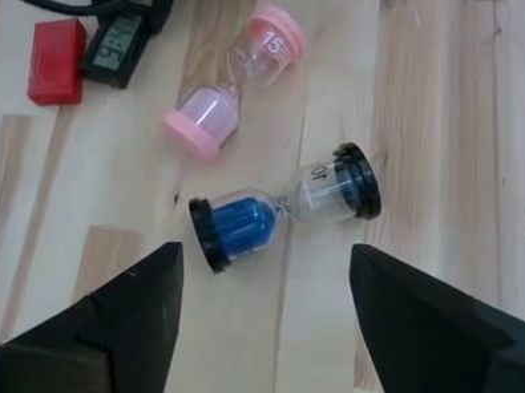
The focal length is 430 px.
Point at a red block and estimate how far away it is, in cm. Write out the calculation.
Location: (59, 35)
Endpoints: (54, 104), (60, 20)
Size in the image = sqrt((60 - 54)^2 + (104 - 20)^2) = 84 px
True size ≈ 6.3 cm
Depth = focal length * true size / size in the image = 430 * 6.3 / 84 = 32.2 cm
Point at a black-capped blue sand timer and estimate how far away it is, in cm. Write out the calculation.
Location: (330, 194)
Endpoints: (198, 237), (374, 175)
Size in the image = sqrt((374 - 198)^2 + (237 - 175)^2) = 187 px
True size ≈ 9.9 cm
Depth = focal length * true size / size in the image = 430 * 9.9 / 187 = 22.8 cm
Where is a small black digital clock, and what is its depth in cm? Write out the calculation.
Location: (121, 39)
Endpoints: (99, 81), (138, 4)
Size in the image = sqrt((138 - 99)^2 + (81 - 4)^2) = 86 px
True size ≈ 6.4 cm
Depth = focal length * true size / size in the image = 430 * 6.4 / 86 = 32.0 cm
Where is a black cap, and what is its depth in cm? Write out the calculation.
Location: (197, 206)
Endpoints: (195, 198), (221, 272)
Size in the image = sqrt((221 - 195)^2 + (272 - 198)^2) = 78 px
True size ≈ 4.4 cm
Depth = focal length * true size / size in the image = 430 * 4.4 / 78 = 24.3 cm
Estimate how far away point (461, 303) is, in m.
0.072
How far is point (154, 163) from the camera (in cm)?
29.4
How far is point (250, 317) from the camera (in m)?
0.259
